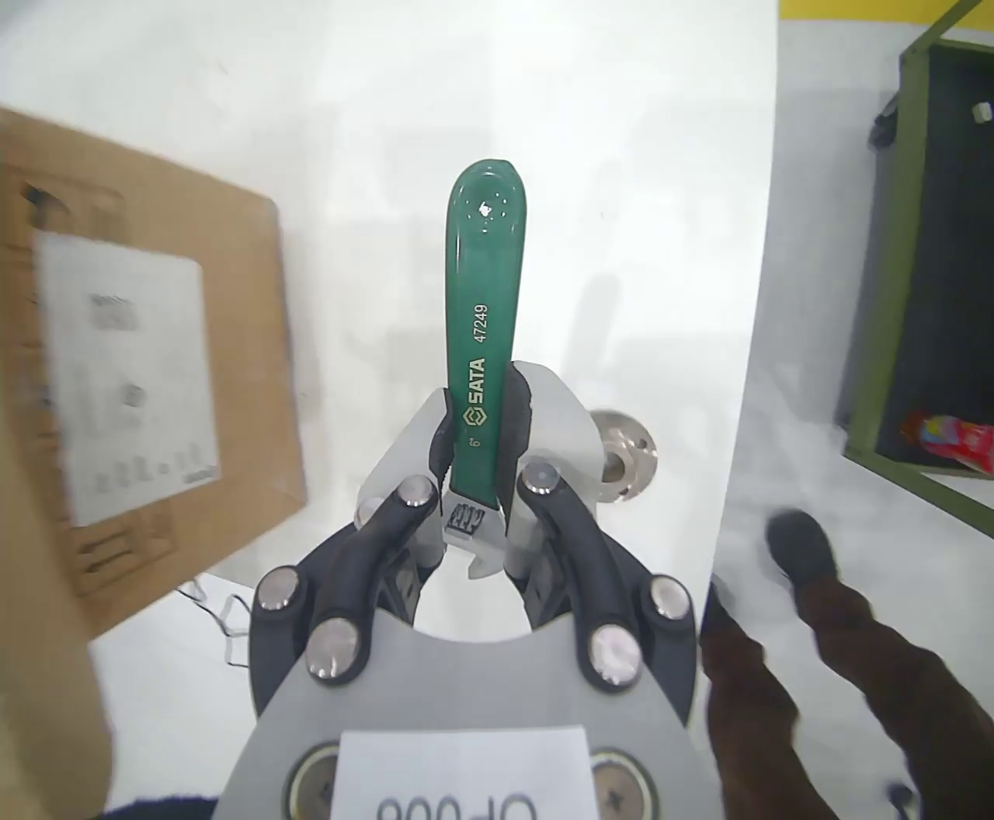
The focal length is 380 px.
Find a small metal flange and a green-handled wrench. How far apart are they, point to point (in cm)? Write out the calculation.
Small metal flange: pixel (621, 456), depth ≈ 20.4 cm
Green-handled wrench: pixel (481, 265), depth ≈ 10.5 cm
Difference across the image ≈ 10.4 cm
Depth difference = 20.4 - 10.5 = 9.9 cm
Total distance = √(difference across the image² + depth difference²) = √(10.4² + 9.9²) = 14.4 cm
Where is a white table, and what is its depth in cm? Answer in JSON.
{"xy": [621, 155], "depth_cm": 19.9}
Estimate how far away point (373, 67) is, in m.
0.23
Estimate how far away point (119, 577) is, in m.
0.17
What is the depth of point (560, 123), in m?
0.20
